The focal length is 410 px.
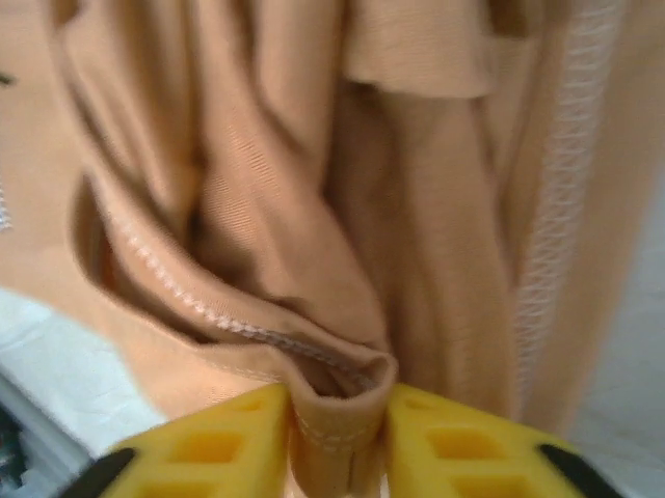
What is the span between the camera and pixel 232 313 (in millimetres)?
85

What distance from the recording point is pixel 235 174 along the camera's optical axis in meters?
0.077

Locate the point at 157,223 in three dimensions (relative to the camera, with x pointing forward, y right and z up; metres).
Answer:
(0.084, -0.035, 0.006)

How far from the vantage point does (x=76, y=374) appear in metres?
0.222

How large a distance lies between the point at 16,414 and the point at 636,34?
410mm

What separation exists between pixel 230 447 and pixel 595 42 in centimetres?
9.0

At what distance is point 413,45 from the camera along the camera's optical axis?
0.064 m

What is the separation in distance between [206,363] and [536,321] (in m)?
0.076

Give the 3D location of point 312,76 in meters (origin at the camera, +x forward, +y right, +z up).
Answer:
(0.068, -0.003, 0.029)

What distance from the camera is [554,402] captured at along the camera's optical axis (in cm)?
8.4

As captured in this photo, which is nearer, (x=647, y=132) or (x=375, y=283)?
(x=647, y=132)

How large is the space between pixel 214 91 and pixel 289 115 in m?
0.015

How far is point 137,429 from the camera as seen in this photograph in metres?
0.199

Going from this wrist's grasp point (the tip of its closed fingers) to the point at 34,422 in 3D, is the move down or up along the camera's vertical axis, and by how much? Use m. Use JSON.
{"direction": "down", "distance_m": 0.089}

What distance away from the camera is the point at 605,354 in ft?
0.255

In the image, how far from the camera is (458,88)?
66 mm

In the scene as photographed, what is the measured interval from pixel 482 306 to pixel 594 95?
0.041 metres

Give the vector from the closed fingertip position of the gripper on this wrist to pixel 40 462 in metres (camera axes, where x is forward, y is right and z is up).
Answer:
(0.216, -0.221, -0.127)

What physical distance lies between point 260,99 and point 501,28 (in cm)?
4.2

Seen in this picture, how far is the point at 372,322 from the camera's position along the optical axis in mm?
82

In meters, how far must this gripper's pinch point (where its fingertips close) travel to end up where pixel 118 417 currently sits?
0.166

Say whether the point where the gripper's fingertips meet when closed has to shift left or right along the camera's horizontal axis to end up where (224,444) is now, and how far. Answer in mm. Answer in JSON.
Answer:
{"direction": "left", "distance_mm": 19}

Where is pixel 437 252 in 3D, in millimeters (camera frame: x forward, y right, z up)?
(78, 21, 0)
